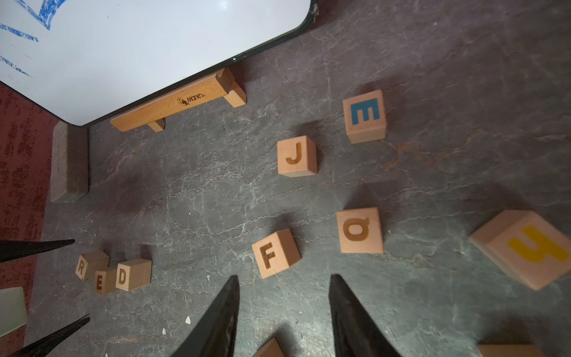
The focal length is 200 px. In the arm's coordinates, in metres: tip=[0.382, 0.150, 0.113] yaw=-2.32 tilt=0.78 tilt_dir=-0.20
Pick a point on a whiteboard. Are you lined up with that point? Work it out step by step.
Whiteboard: pixel (88, 56)
Where the gripper would land if lowered straight down: (334, 253)
Offset right in the image ≈ -0.227 m
Offset up in the image ≈ 0.187 m
Image right, in the arm's axes = (cos(yaw), sin(yaw)) = (cos(-2.32), sin(-2.32)) = (-0.681, -0.732)
Image up, in the arm's axes = (-sin(yaw), cos(yaw)) = (0.732, -0.681)
Move = offset right · image right + offset up · image up = -0.227 · (-0.681, -0.732) + 0.187 · (0.732, -0.681) = (0.291, 0.039) m
Target = tip + move = (0.382, 0.150) + (0.291, 0.039) = (0.673, 0.189) m
Distance to move = √(0.291² + 0.039²) = 0.294 m
Lined up (within 0.02 m)? 0.294 ≥ 0.02, so no
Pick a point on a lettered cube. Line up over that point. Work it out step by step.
Lettered cube: pixel (363, 108)
Where the gripper would land if lowered straight down: (334, 253)
Offset right in the image ≈ 0.036 m
Offset up in the image ≈ 0.108 m
Image right, in the arm's axes = (cos(yaw), sin(yaw)) = (cos(-2.32), sin(-2.32)) = (-0.681, -0.732)
Image up, in the arm's axes = (-sin(yaw), cos(yaw)) = (0.732, -0.681)
Move = offset right · image right + offset up · image up = 0.036 · (-0.681, -0.732) + 0.108 · (0.732, -0.681) = (0.055, -0.100) m
Target = tip + move = (0.382, 0.150) + (0.055, -0.100) = (0.437, 0.050) m
Distance to move = √(0.055² + (-0.100)²) = 0.114 m
Lined up already (within 0.02 m)? 0.114 ≥ 0.02, so no
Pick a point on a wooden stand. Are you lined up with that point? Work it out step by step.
Wooden stand: pixel (215, 86)
Where the gripper would land if lowered straight down: (334, 253)
Offset right in the image ≈ -0.094 m
Offset up in the image ≈ 0.147 m
Image right, in the arm's axes = (cos(yaw), sin(yaw)) = (cos(-2.32), sin(-2.32)) = (-0.681, -0.732)
Image up, in the arm's axes = (-sin(yaw), cos(yaw)) = (0.732, -0.681)
Move = offset right · image right + offset up · image up = -0.094 · (-0.681, -0.732) + 0.147 · (0.732, -0.681) = (0.172, -0.031) m
Target = tip + move = (0.382, 0.150) + (0.172, -0.031) = (0.554, 0.119) m
Distance to move = √(0.172² + (-0.031)²) = 0.175 m
Lined up (within 0.02 m)? 0.175 ≥ 0.02, so no
